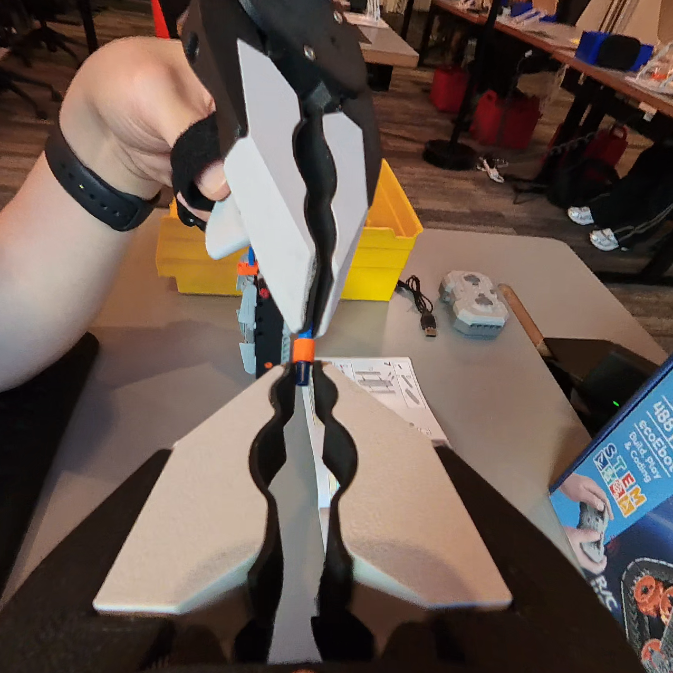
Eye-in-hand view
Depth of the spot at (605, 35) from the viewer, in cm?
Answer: 237.7 cm
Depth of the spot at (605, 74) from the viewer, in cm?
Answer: 223.7 cm
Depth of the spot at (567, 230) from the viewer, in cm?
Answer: 270.0 cm
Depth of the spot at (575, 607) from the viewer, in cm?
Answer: 6.0 cm
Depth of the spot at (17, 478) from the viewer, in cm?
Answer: 28.6 cm
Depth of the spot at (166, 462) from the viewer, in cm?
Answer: 8.6 cm
